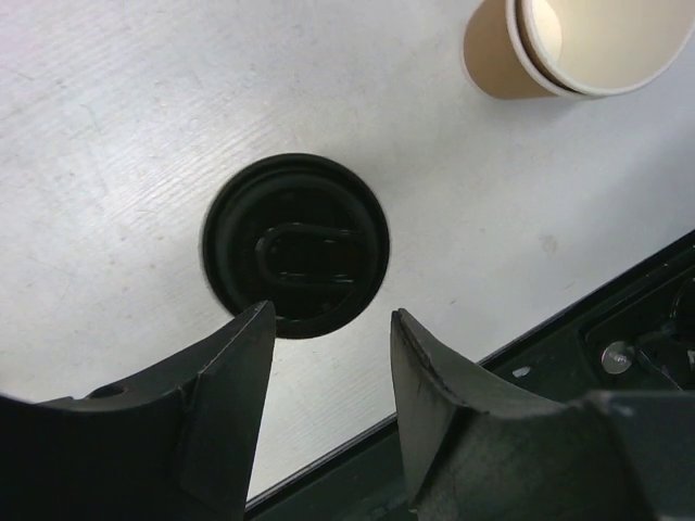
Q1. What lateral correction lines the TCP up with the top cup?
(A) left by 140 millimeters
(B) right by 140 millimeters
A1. B

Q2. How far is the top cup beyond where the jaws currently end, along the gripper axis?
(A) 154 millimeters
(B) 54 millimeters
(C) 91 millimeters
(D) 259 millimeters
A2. A

